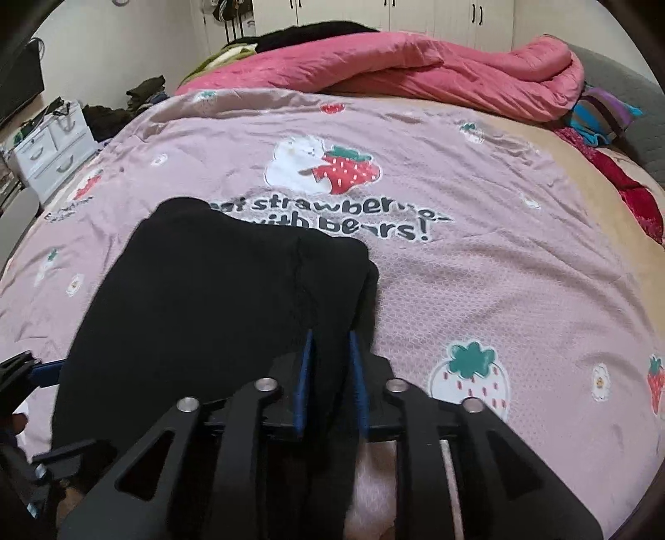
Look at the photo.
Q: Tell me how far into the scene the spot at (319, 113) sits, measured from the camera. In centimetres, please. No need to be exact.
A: Depth: 43cm.
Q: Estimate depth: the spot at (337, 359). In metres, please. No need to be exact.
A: Estimated at 0.12m.
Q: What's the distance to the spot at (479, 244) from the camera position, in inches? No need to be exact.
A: I'd say 8in.
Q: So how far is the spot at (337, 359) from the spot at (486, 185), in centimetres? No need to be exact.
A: It comes to 28cm.
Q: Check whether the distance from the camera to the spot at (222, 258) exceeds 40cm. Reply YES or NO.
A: NO
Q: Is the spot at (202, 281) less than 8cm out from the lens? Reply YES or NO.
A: NO
